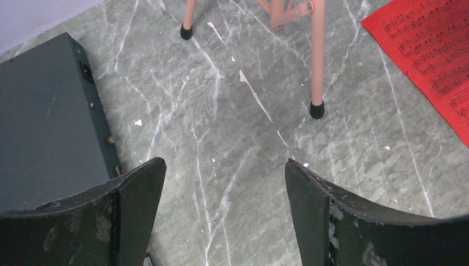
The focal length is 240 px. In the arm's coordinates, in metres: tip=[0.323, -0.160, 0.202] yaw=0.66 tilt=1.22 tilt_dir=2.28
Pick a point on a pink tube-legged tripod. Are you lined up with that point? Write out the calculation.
Pink tube-legged tripod: at (292, 15)
Spot straight below the gripper: (245, 192)
Error right in the image ≈ 0.061 m
Error up in the image ≈ 0.180 m
Image right, in the arm's axes = (cos(yaw), sin(yaw)) = (cos(0.66), sin(0.66)) = (0.790, 0.613)
Image up, in the arm's axes = (-sin(yaw), cos(yaw)) = (-0.613, 0.790)
Move = error right × image right + error up × image up = 0.061 × (0.790, 0.613) + 0.180 × (-0.613, 0.790) = (-0.062, 0.180) m
New position = tip + move = (0.323, -0.160) + (-0.062, 0.180) = (0.261, 0.020) m
Distance to move = √((-0.062)² + 0.180²) = 0.190 m
Lined up (within 0.02 m)? 0.190 ≥ 0.02, so no
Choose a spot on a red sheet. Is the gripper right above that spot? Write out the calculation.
Red sheet: at (417, 27)
Spot straight below the gripper: (245, 192)
Error right in the image ≈ 0.267 m
Error up in the image ≈ 0.243 m
Image right, in the arm's axes = (cos(yaw), sin(yaw)) = (cos(0.66), sin(0.66)) = (0.790, 0.613)
Image up, in the arm's axes = (-sin(yaw), cos(yaw)) = (-0.613, 0.790)
Move = error right × image right + error up × image up = 0.267 × (0.790, 0.613) + 0.243 × (-0.613, 0.790) = (0.062, 0.356) m
New position = tip + move = (0.323, -0.160) + (0.062, 0.356) = (0.385, 0.196) m
Distance to move = √(0.062² + 0.356²) = 0.361 m
Lined up (within 0.02 m)? 0.361 ≥ 0.02, so no
